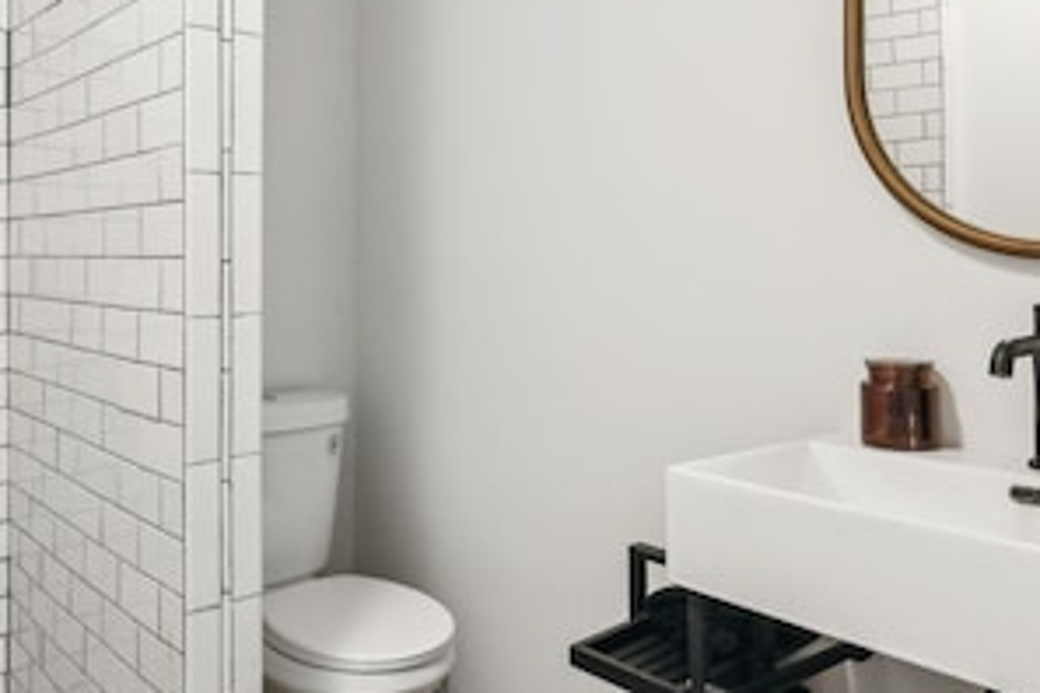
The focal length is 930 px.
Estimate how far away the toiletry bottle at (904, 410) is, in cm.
141.2
